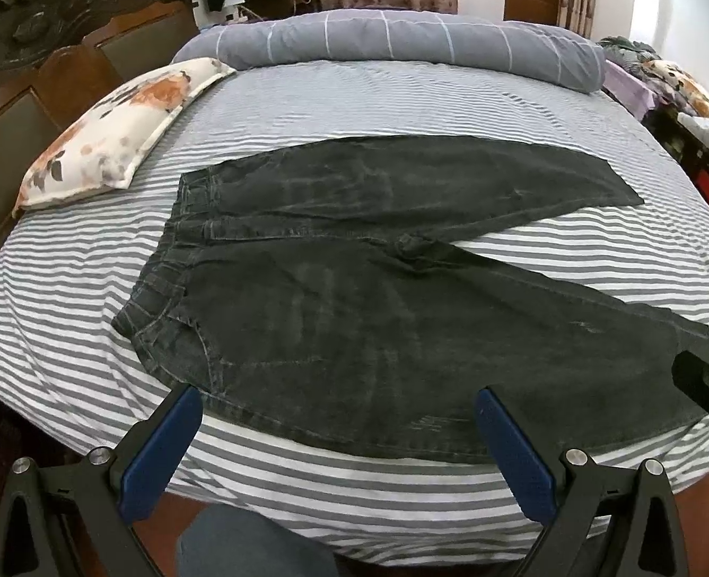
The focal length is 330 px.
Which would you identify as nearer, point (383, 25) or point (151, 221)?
point (151, 221)

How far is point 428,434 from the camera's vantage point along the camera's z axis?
259 millimetres

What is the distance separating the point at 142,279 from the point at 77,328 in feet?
0.41

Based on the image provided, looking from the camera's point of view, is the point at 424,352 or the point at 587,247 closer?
the point at 424,352

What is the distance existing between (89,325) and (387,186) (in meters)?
0.44

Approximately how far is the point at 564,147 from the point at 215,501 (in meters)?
0.79

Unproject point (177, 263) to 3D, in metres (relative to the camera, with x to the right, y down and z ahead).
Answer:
(-0.210, -0.031, 0.349)

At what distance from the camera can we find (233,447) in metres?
0.25

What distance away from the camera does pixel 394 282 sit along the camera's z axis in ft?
1.12

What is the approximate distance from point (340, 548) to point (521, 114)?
844 millimetres

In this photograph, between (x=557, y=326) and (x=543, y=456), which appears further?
(x=557, y=326)

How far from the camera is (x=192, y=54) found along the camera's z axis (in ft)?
2.60

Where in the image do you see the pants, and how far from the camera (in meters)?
(363, 314), 0.319 meters

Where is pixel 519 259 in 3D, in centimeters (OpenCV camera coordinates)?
(20.2, -3.5, 36.2)

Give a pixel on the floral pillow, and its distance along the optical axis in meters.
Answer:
(114,134), 0.440 meters

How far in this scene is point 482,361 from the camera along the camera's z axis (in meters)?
0.29

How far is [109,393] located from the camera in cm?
26.8

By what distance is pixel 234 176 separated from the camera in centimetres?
44.9

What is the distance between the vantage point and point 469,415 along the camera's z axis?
266 mm
